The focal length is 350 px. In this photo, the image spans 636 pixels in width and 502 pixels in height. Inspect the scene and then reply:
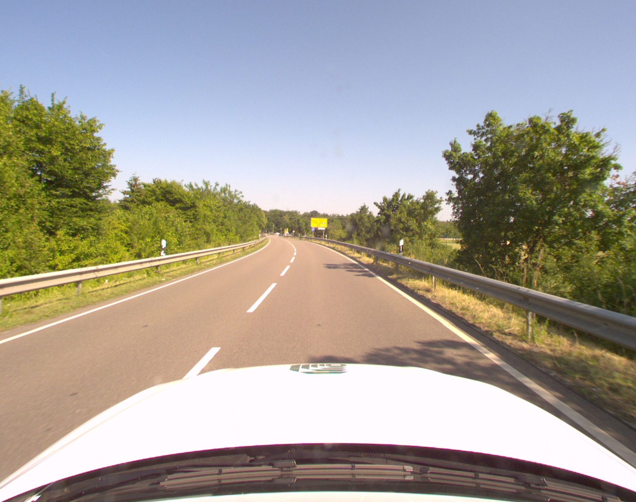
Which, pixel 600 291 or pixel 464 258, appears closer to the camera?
pixel 600 291

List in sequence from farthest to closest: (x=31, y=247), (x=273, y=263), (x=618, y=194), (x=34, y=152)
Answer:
(x=273, y=263), (x=34, y=152), (x=31, y=247), (x=618, y=194)

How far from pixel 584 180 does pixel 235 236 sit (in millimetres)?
34319

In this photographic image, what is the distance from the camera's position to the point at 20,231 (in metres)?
9.87

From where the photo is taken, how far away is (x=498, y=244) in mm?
11336

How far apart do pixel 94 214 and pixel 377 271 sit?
1149cm

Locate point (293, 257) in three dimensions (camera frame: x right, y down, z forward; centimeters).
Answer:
(-154, 37, 2193)

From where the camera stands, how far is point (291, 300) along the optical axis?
26.1ft

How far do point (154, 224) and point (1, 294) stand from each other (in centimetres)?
1221

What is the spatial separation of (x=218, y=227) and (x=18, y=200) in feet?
76.3

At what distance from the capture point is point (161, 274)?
1221cm

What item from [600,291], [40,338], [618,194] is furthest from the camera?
[618,194]

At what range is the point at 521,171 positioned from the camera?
10.6 meters

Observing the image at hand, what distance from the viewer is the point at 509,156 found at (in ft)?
35.4

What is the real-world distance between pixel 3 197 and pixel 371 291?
1045 centimetres

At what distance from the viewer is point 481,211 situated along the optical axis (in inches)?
460

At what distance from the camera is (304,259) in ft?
67.0

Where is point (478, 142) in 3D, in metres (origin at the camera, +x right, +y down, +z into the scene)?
(5.48, -3.67, 11.73)

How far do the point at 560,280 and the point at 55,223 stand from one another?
47.4 ft

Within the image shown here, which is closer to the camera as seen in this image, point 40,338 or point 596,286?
point 40,338

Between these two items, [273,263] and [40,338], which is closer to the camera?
[40,338]

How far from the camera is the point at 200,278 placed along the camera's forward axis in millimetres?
11965

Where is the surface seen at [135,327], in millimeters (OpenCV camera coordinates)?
(-3033, 1240, 5783)
